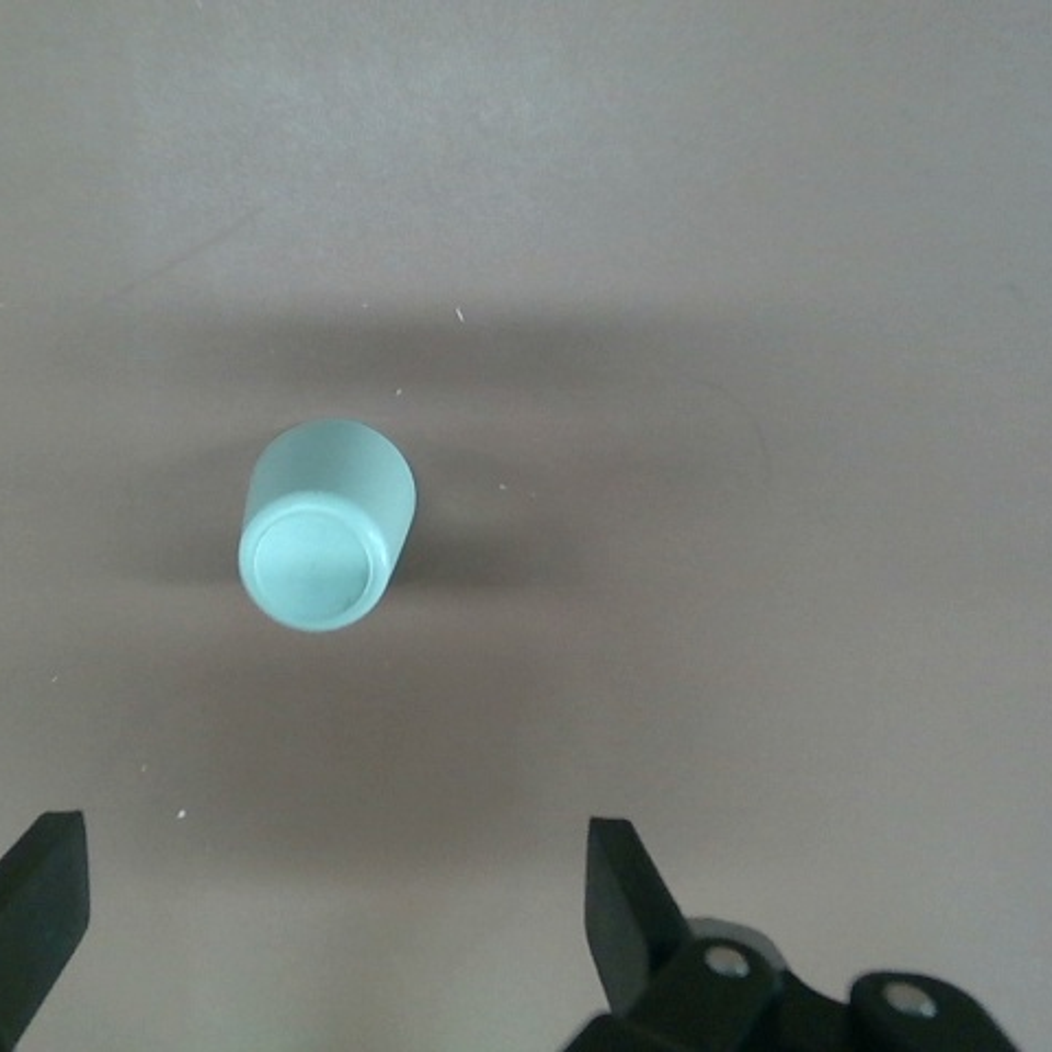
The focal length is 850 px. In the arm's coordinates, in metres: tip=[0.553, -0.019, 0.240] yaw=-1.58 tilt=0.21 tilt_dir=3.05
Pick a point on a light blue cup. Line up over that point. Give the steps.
Light blue cup: pixel (332, 502)
Going straight down, the gripper lands at: (375, 558)
Error right in the image ≈ -0.015 m
Error up in the image ≈ 0.022 m
Image right, in the arm's axes = (cos(yaw), sin(yaw)) = (cos(-1.58), sin(-1.58)) = (-0.009, -1.000)
Image up, in the arm's axes = (-sin(yaw), cos(yaw)) = (1.000, -0.009)
Move = error right * image right + error up * image up = -0.015 * (-0.009, -1.000) + 0.022 * (1.000, -0.009) = (0.022, 0.015) m
New position = tip + move = (0.553, -0.019) + (0.022, 0.015) = (0.575, -0.004) m
Length of the move = sqrt(0.022^2 + 0.015^2) = 0.027 m
Lined up before moving (within 0.02 m)? 0.027 >= 0.02, so no
